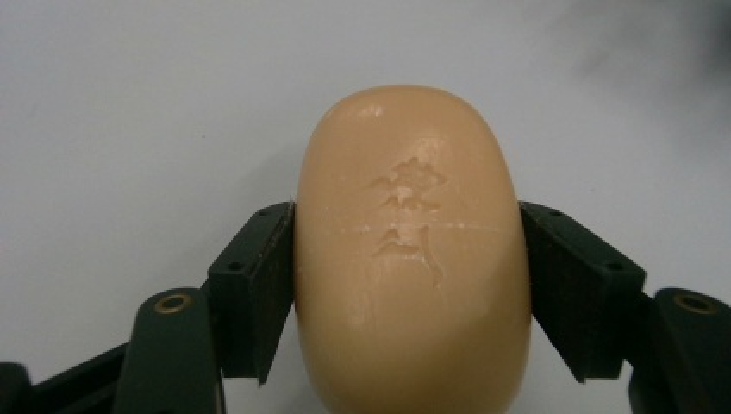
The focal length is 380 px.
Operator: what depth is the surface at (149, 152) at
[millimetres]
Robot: about 157 millimetres
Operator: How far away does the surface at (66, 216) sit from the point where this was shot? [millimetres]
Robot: about 143 millimetres
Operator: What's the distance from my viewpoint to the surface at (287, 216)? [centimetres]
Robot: about 9.3 centimetres
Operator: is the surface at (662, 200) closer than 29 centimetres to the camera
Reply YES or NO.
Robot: YES
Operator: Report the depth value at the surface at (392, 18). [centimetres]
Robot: about 20.2 centimetres
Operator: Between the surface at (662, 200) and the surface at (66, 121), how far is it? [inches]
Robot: about 10.1 inches
